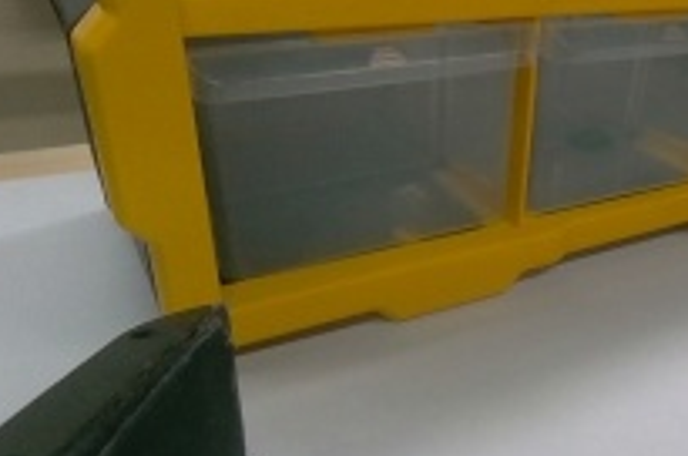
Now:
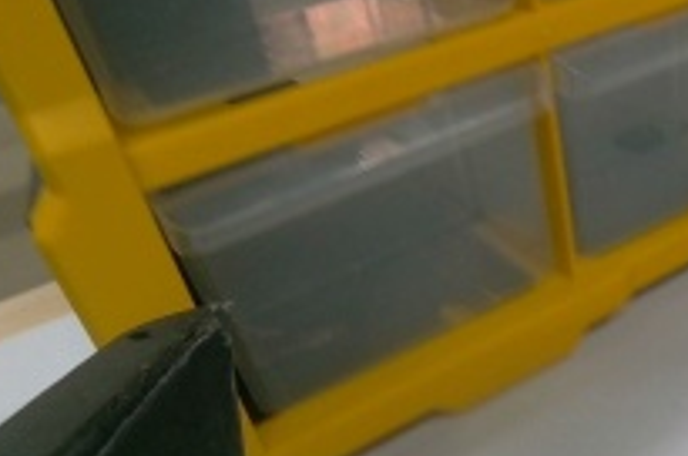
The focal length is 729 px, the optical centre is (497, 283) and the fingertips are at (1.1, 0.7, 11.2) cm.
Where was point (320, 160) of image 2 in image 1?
[337, 53]
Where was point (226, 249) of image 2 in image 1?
[240, 105]
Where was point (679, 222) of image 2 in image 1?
[615, 204]
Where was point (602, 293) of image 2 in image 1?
[541, 244]
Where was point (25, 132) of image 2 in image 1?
out of view
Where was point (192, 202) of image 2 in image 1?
[220, 58]
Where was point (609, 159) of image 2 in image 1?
[561, 147]
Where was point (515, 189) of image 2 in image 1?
[486, 133]
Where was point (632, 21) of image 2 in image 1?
[614, 12]
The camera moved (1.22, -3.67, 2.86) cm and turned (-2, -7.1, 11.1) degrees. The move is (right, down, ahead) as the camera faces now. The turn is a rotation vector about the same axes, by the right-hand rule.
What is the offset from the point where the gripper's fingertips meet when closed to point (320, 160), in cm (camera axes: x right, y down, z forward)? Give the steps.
Match in image 1: (337, 53)
Lens distortion: small
With the camera's turn undone = (337, 53) rotated by (2, 7.1, -11.1) degrees = (385, 57)
Shift in y = 57 - 160 = -103 px
Pixels from centre = 57 - 283 = -226 px
Depth = (focal length * move down - pixels from centre * move ahead) / shift = (729 * (-3.67) - (-226) * 2.86) / (-103) = (-2675.43 - (-646.36)) / (-103) = -2029.07 / (-103) = 19.7 cm
Right of the camera = (x - centre x) * depth / focal length = (320 - 497) * 19.7 / 729 = -4.8 cm
Down from the camera = (y - centre y) * depth / focal length = (160 - 283) * 19.7 / 729 = -3.3 cm
Offset = (right, down, depth) - fingertips = (-4.8, -3.3, 19.7) - (1.1, 0.7, 11.2) = (-5.9, -4.0, 8.5) cm
Is that point where the fingertips would close? no
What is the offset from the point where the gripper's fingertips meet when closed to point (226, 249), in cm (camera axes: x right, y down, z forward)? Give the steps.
Match in image 1: (240, 105)
Lens distortion: small
With the camera's turn undone = (240, 105) rotated by (2, 7.1, -11.1) degrees = (305, 128)
Shift in y = 128 - 249 = -121 px
Pixels from centre = 128 - 283 = -155 px
Depth = (focal length * move down - pixels from centre * move ahead) / shift = (729 * (-3.67) - (-155) * 2.86) / (-121) = (-2675.43 - (-443.3)) / (-121) = -2232.13 / (-121) = 18.4 cm
Right of the camera = (x - centre x) * depth / focal length = (226 - 497) * 18.4 / 729 = -6.8 cm
Down from the camera = (y - centre y) * depth / focal length = (249 - 283) * 18.4 / 729 = -0.9 cm
Offset = (right, down, depth) - fingertips = (-6.8, -0.9, 18.4) - (1.1, 0.7, 11.2) = (-7.9, -1.6, 7.2) cm
Is that point where the fingertips would close? no
